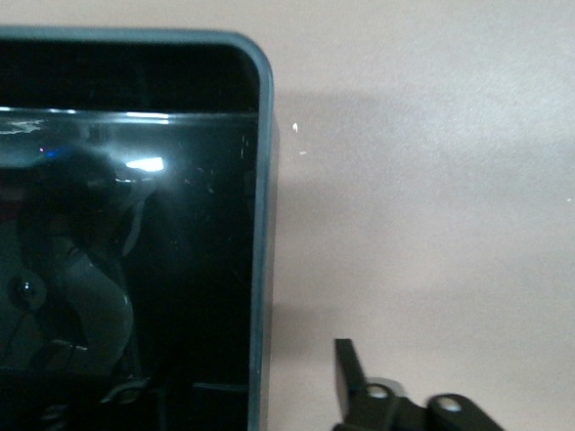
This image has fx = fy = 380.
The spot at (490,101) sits 19.6 cm from the camera.
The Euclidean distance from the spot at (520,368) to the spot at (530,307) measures 3.7 cm.
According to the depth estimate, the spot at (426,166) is 20.3 cm from the camera.
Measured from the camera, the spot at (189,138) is 19.6 cm away.
